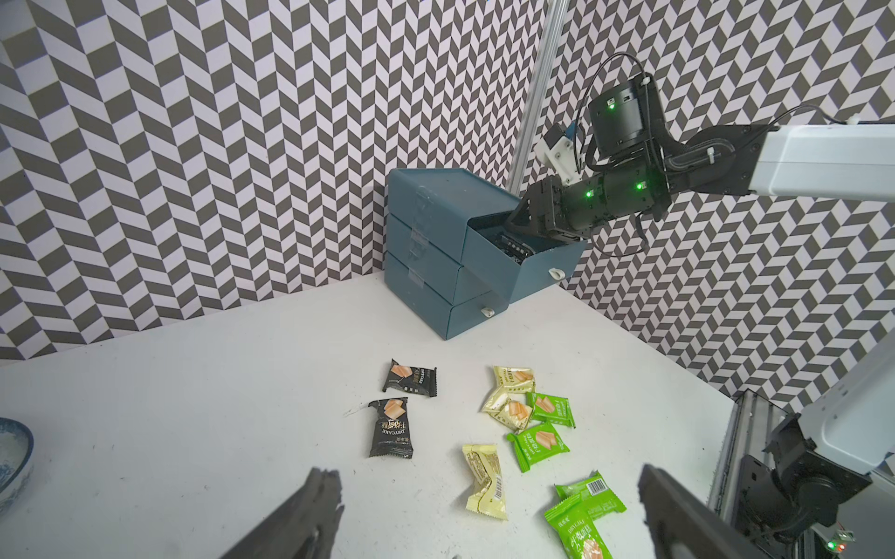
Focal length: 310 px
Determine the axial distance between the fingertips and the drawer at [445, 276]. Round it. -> approx. 0.42 m
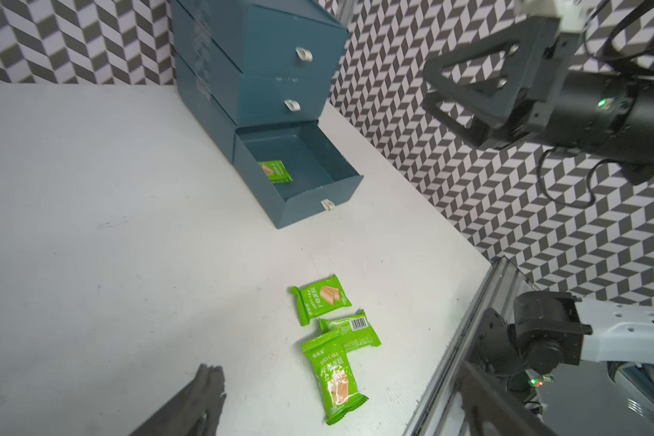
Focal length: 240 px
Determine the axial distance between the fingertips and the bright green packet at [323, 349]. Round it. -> approx. 0.15 m
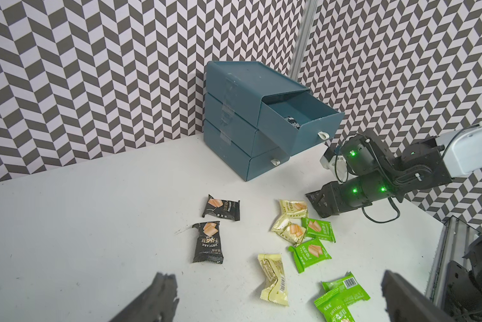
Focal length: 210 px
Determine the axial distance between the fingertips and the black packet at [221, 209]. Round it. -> approx. 0.31 m
